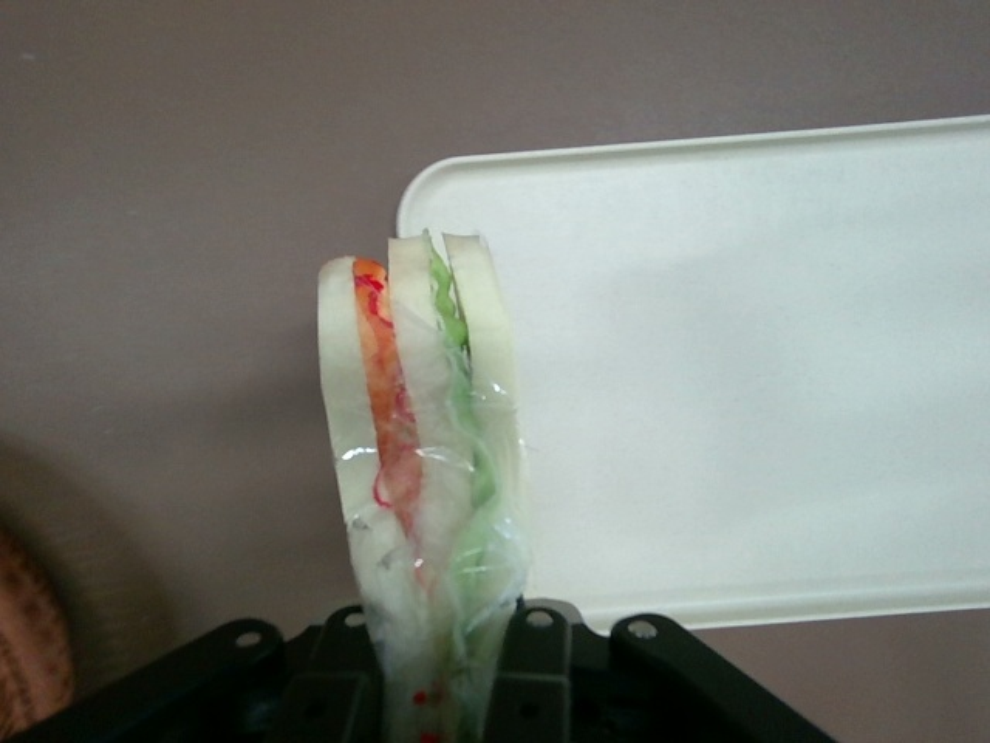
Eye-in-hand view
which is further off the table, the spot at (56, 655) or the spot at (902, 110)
the spot at (56, 655)
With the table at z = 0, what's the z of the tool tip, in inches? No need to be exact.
~7 inches
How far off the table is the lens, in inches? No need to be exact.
~13 inches
